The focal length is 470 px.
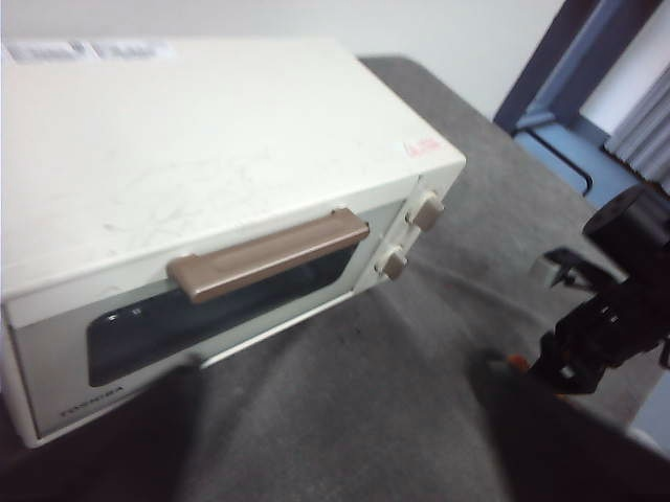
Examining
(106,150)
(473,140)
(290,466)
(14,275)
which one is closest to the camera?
(14,275)

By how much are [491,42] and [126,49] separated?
125.1 centimetres

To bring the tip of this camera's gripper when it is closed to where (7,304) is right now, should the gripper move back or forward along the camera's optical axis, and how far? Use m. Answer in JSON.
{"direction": "forward", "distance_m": 0.087}

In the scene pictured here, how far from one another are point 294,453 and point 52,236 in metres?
0.27

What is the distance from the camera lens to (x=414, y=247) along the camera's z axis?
65.2cm

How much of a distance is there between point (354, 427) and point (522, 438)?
368 mm

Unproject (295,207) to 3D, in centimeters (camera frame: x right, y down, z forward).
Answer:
(-3.0, -2.8, 30.2)

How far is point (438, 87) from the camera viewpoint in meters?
1.07

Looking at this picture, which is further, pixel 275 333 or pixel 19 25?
pixel 19 25

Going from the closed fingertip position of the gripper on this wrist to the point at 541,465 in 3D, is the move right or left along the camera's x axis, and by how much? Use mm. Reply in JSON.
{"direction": "right", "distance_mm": 36}

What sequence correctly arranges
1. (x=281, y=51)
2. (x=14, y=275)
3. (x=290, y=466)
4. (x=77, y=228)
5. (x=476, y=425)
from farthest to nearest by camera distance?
1. (x=476, y=425)
2. (x=281, y=51)
3. (x=290, y=466)
4. (x=77, y=228)
5. (x=14, y=275)

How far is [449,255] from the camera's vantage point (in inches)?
26.18

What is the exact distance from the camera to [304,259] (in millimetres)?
300

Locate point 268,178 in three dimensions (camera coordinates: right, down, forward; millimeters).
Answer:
(-49, -48, 311)

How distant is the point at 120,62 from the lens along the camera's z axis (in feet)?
1.12

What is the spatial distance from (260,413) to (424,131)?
29.0 centimetres

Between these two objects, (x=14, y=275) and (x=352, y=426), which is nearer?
(x=14, y=275)

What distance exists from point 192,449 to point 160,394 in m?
0.33

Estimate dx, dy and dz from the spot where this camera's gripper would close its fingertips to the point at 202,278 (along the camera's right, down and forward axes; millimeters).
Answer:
(-76, -15, 133)

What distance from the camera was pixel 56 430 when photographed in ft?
1.07

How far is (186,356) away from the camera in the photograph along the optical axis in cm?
37.2

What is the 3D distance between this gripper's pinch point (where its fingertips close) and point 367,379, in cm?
37.3

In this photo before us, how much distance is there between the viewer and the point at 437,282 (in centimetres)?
61.8

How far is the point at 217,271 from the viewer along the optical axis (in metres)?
0.26

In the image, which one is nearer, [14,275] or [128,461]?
[128,461]

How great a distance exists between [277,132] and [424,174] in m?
0.12

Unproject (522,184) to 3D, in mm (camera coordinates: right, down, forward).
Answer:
(332, -124, 880)
